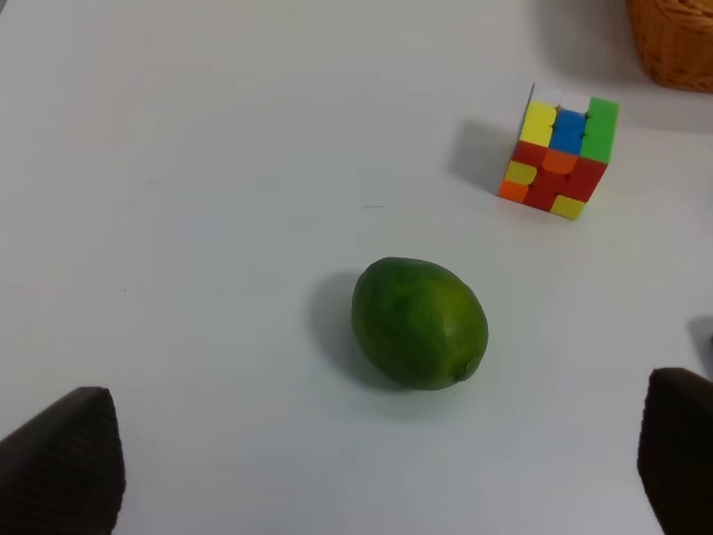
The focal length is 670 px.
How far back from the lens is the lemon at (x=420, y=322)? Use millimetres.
It's 253mm away.

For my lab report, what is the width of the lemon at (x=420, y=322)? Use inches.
About 2.1in across.

